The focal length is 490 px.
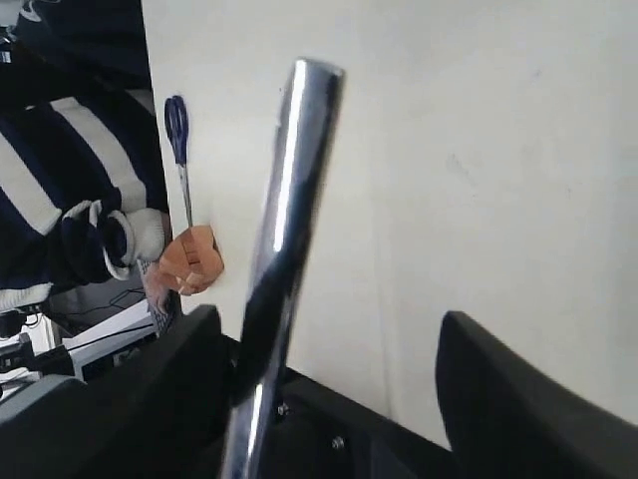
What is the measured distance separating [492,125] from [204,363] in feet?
0.626

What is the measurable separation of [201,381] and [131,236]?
766 millimetres

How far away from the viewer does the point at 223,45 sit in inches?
18.28

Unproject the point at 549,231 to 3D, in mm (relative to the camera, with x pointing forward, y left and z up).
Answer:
(225, -105, -5)

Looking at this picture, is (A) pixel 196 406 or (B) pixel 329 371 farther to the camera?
(B) pixel 329 371

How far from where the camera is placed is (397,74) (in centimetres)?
28.8

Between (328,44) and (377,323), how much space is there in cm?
19.3

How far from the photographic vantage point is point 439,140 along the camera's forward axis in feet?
0.883

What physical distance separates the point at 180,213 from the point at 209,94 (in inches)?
7.15

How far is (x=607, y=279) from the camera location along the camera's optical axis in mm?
207

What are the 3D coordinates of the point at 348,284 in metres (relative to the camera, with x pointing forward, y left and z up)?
(0.356, -0.022, -0.047)

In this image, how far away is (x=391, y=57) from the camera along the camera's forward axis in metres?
0.290

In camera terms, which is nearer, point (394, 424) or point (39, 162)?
point (394, 424)

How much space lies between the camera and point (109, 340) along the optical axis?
185.0 centimetres

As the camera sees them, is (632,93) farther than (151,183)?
No

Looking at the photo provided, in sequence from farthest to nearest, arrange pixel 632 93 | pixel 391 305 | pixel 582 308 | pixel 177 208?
pixel 177 208 → pixel 391 305 → pixel 582 308 → pixel 632 93

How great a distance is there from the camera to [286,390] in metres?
0.402

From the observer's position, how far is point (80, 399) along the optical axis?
7.4 centimetres

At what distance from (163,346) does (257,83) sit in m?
0.359

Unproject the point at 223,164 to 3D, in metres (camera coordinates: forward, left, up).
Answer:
(0.502, 0.096, 0.057)

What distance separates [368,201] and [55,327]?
6.918 ft

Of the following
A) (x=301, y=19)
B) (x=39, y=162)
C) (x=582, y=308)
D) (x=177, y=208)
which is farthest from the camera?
(x=39, y=162)

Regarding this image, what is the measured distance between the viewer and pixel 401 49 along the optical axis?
0.928 ft
